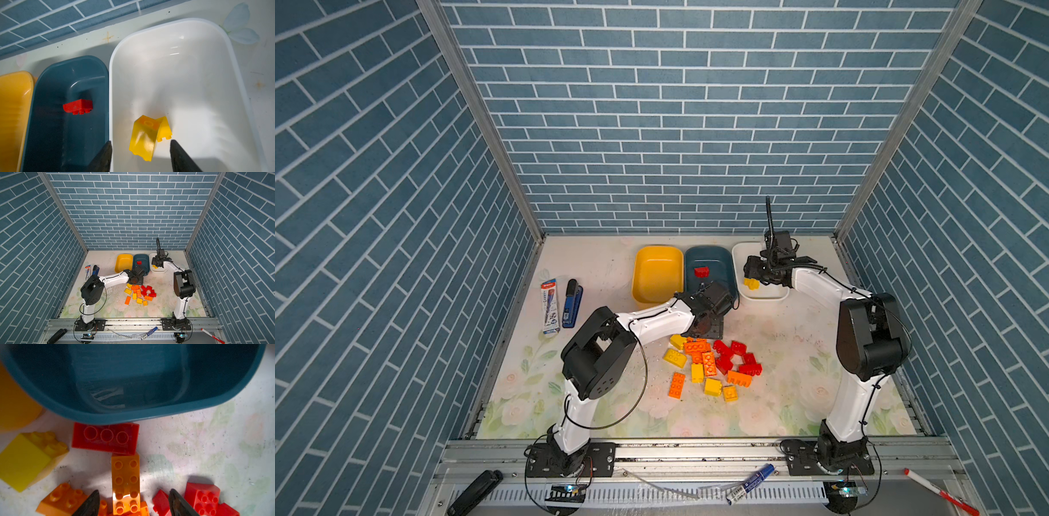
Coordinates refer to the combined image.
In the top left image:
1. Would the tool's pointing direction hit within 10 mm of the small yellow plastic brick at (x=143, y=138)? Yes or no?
no
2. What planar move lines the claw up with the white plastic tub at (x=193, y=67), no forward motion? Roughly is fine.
right: 104 mm, up: 40 mm
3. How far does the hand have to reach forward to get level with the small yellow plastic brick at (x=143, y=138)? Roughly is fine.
26 mm
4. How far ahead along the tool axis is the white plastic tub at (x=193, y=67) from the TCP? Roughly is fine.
118 mm
